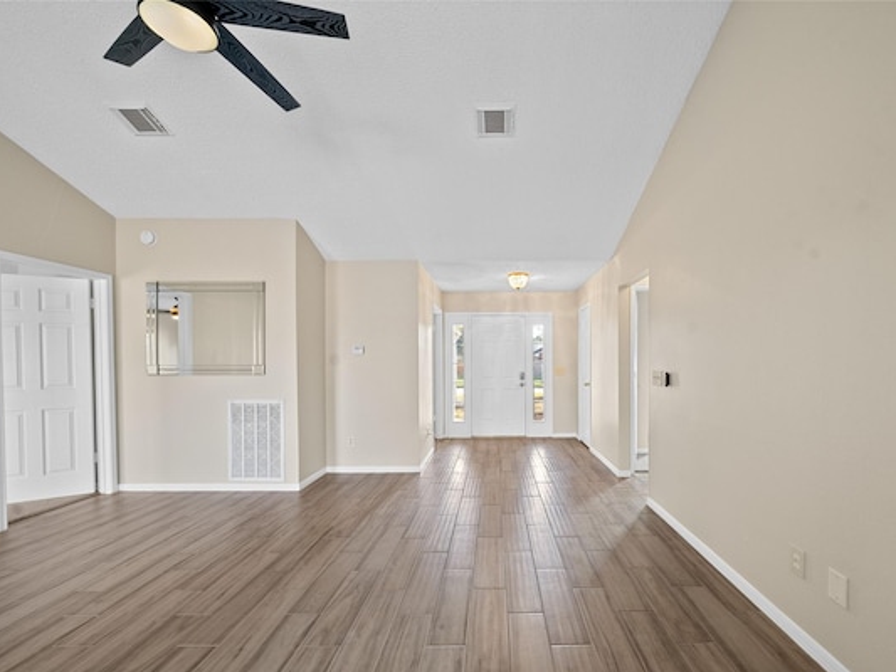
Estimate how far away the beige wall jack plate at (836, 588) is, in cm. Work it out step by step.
Edge pixels: (830, 567), (847, 608)
Physical span ≈ 18.2 cm
Span in the image = √((847 − 830)² + (608 − 567)²) = 44 px
Focal length ≈ 460 px
Distance = focal length × physical span ÷ span in the image = 460 × 18.2 ÷ 44 = 190.3 cm
